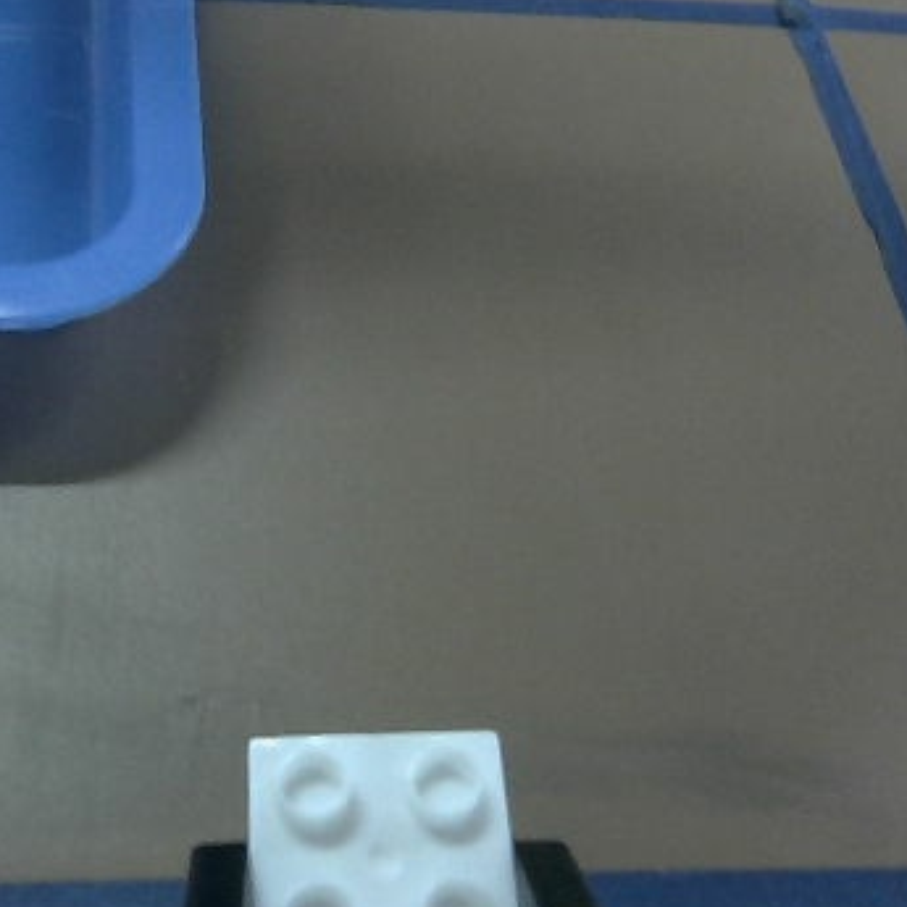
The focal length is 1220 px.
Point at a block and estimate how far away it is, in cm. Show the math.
Pixel: (379, 834)
Edges: (250, 885), (512, 877)
Size in pixels = sqrt((512 - 250)^2 + (885 - 877)^2) = 262 px
Actual size: about 3.1 cm
Distance from the camera = focal length * actual size / size in pixels = 1220 * 3.1 / 262 = 14.4 cm
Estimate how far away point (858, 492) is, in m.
0.260
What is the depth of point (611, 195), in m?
0.304
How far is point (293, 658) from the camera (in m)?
0.229
